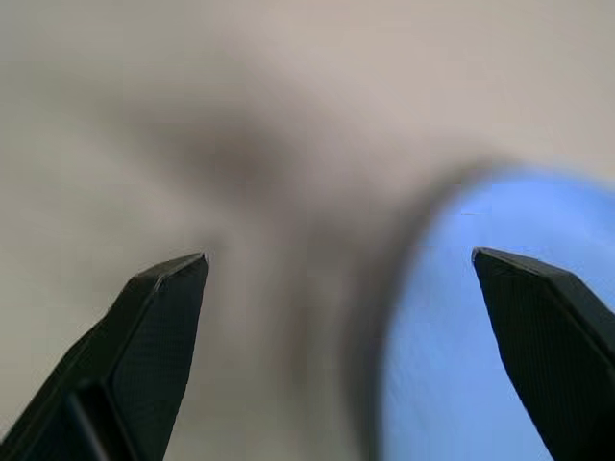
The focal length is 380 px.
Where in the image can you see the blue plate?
(480, 336)

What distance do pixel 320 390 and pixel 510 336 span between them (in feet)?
0.20

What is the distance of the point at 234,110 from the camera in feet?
0.47

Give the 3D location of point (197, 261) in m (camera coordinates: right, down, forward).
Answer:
(-0.026, 0.008, 0.094)

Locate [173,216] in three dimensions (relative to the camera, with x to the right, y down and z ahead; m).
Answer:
(-0.041, -0.004, 0.122)

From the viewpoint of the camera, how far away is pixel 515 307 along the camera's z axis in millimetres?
81

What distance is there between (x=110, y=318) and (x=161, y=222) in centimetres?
5.8

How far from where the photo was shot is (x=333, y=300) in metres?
0.13

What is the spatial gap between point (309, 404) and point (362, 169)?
9.0 centimetres

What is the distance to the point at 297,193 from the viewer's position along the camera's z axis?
14.3cm

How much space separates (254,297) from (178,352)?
0.04 meters

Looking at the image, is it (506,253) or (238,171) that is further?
(238,171)

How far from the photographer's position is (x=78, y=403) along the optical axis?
56mm

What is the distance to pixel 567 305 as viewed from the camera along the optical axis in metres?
0.07

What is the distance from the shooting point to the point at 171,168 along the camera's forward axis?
12.8 centimetres

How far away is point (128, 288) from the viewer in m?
0.07

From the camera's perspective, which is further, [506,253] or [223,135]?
[223,135]
